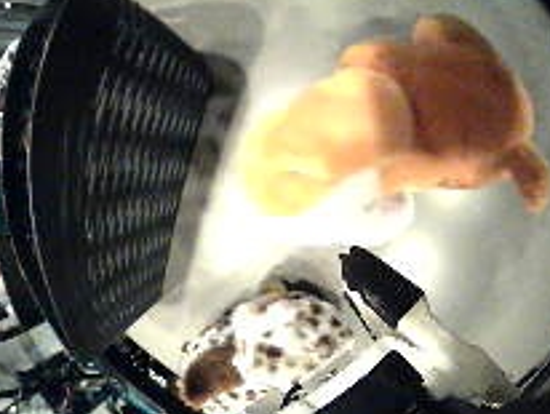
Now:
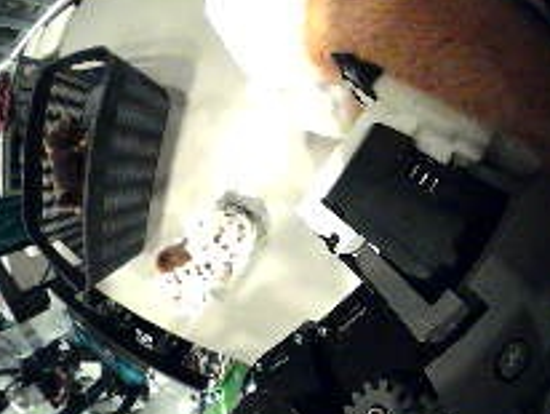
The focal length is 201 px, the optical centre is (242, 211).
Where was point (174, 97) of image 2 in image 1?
[223, 75]
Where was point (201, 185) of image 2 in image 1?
[262, 240]
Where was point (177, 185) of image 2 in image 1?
[218, 230]
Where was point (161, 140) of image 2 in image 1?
[194, 149]
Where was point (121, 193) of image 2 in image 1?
[122, 248]
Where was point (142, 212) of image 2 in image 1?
[160, 260]
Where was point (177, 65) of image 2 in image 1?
[230, 21]
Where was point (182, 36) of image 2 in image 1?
out of view
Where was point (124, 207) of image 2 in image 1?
[128, 264]
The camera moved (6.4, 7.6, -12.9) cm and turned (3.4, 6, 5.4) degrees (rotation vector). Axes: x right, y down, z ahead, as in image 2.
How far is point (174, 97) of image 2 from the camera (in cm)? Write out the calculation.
In image 1: (223, 75)
Lens distortion: too large to triangulate
Depth by eye ≈ 29.4 cm
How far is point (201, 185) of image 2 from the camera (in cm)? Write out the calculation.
In image 1: (262, 240)
Lens distortion: small
Corrected for the turn = (262, 240) rotated by (-3.4, -6, -5.4) degrees = (244, 251)
Shift in y = 251 - 185 = 66 px
Pixels from centre = 251 - 211 = 40 px
Depth = (focal length * move down - pixels from centre * move ahead) / shift = (201 * 7.6 - 40 * (-12.9)) / 66 = (1527.6 - (-516)) / 66 = 2043.6 / 66 = 31.0 cm
